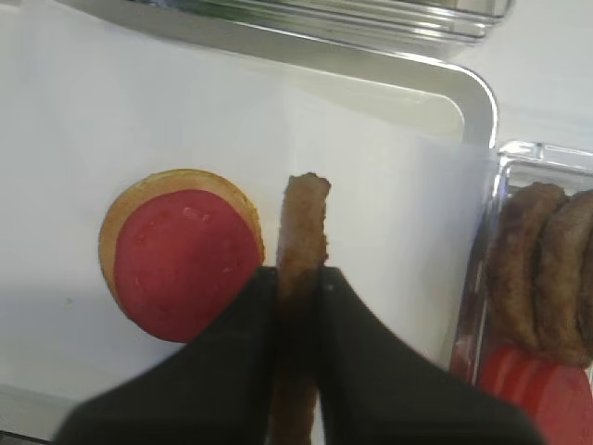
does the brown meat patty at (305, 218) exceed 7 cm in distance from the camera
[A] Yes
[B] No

[A]

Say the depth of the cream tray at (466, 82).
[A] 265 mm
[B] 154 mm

[A]

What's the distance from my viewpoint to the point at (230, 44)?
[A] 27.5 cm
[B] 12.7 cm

[A]

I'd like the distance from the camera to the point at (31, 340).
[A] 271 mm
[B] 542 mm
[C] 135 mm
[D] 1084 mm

[A]

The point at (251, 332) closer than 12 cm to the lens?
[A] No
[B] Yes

[B]

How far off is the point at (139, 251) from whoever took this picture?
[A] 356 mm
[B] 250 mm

[B]

